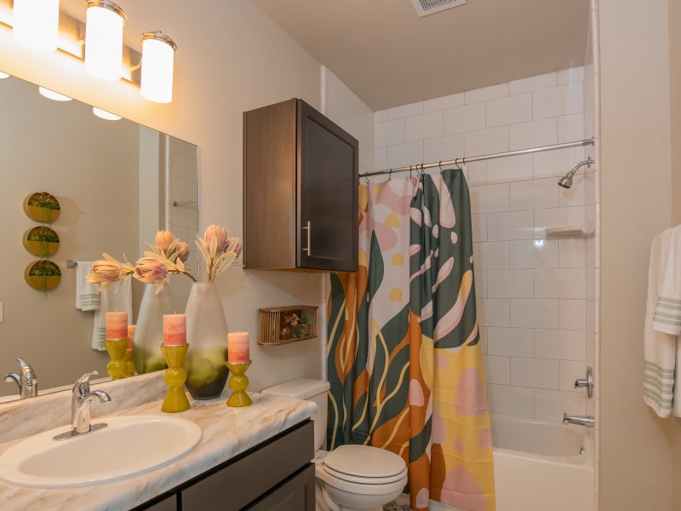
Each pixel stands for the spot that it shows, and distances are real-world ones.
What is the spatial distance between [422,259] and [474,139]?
3.61 feet

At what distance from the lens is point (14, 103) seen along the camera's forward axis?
3.75ft

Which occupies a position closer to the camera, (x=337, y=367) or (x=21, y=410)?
(x=21, y=410)

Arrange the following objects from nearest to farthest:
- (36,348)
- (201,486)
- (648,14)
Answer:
(201,486)
(36,348)
(648,14)

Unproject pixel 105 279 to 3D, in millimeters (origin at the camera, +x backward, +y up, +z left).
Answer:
(-1332, -76, 736)

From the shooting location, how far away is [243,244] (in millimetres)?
1951

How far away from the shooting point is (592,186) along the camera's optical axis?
1.97 metres

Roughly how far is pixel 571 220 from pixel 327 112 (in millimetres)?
1651

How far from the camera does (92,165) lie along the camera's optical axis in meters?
1.34

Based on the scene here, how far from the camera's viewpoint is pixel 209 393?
147cm

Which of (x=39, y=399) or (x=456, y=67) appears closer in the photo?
(x=39, y=399)

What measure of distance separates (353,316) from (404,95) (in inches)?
63.9

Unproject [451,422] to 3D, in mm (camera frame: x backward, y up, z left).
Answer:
(-2274, -882, -585)

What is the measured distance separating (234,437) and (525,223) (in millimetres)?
2344

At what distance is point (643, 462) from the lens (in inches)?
63.7

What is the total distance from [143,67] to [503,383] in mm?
2671

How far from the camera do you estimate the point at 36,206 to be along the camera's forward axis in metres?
1.18

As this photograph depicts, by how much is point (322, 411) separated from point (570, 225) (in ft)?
6.09

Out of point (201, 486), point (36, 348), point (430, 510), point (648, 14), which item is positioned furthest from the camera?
point (430, 510)

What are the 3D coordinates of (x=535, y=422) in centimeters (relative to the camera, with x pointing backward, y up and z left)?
(-270, -104, -121)

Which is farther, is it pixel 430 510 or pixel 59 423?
pixel 430 510

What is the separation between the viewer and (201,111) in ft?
5.74

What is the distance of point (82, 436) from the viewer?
1.09m
